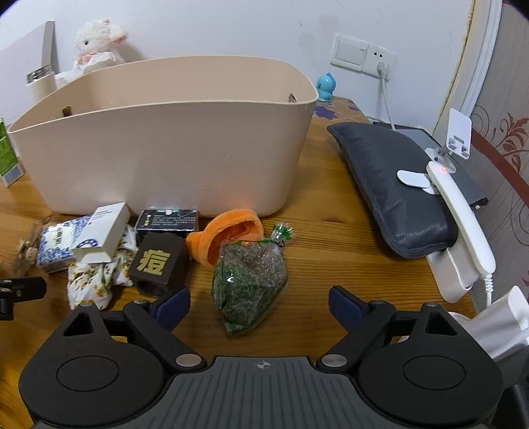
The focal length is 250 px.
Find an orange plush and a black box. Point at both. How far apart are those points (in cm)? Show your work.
Orange plush: pixel (228, 236), depth ≈ 18.6 cm
Black box: pixel (169, 221), depth ≈ 19.2 cm
Offset in the image plane ≈ 5.2 cm
Depth offset = 19.2 − 18.6 = 0.6 cm
Straight-line distance = √(offset in the image plane² + depth offset²) = √(5.2² + 0.6²) = 5.2 cm
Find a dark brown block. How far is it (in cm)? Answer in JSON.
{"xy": [160, 264], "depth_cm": 15.7}
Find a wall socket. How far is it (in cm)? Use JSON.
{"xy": [364, 54], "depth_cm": 46.3}
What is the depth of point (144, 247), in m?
0.164
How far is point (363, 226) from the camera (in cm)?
24.5
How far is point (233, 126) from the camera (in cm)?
14.5
